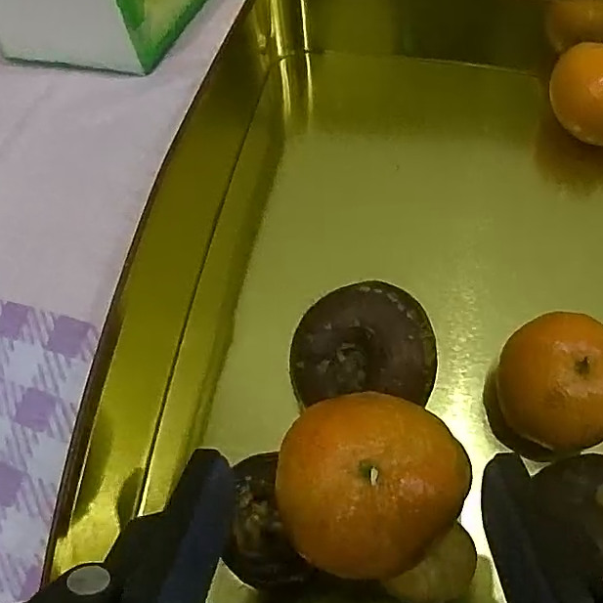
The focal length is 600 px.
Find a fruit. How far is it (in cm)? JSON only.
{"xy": [369, 477], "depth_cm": 11.2}
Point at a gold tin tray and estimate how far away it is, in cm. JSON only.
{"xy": [369, 124], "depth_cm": 21.7}
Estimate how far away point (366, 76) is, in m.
0.23
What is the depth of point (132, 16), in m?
0.21
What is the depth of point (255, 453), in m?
0.17
